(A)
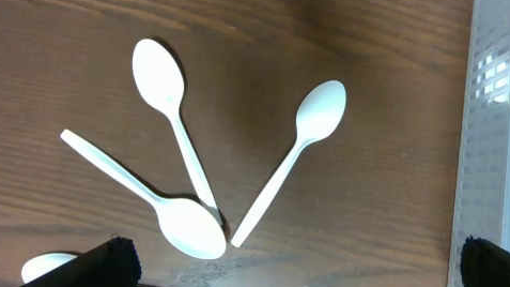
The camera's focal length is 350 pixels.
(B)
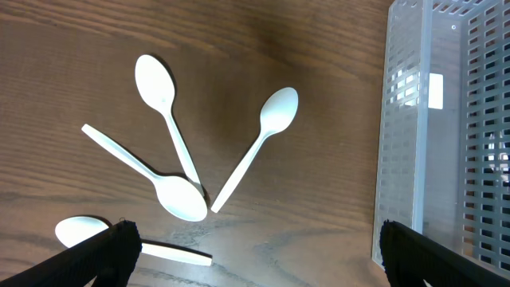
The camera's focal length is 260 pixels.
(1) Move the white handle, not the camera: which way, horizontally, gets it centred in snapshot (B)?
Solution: Right
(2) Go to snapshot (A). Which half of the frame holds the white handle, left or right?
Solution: Left
